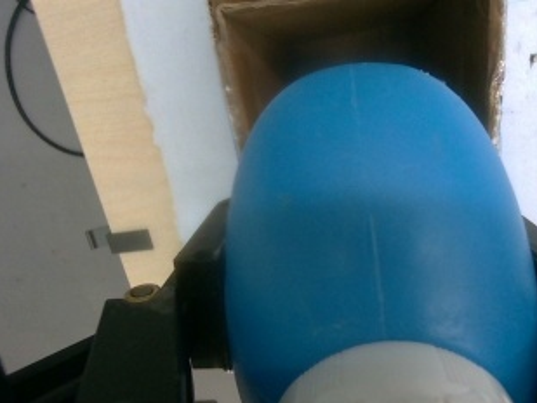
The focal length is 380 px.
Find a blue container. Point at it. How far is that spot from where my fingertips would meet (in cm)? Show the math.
Where the fingertips would meet: pixel (355, 233), depth ~ 11.4 cm
Blue container: pixel (377, 254), depth ~ 6.6 cm
Ahead = object depth - fingertip depth = 6.6 - 11.4 = -4.8 cm
Right of the fingertips ~ 0.0 cm
Down from the fingertips ~ 0.0 cm
Distance = sqrt(ahead**2 + right**2 + down**2) = sqrt((-4.8)**2 + 0.0**2 + 0.0**2) = 4.8 cm
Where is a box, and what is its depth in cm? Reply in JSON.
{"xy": [449, 32], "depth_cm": 17.7}
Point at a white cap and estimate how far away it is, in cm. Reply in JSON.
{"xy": [388, 377], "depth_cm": 5.4}
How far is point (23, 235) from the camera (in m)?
1.10
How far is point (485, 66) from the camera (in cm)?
13.5
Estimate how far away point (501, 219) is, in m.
0.07
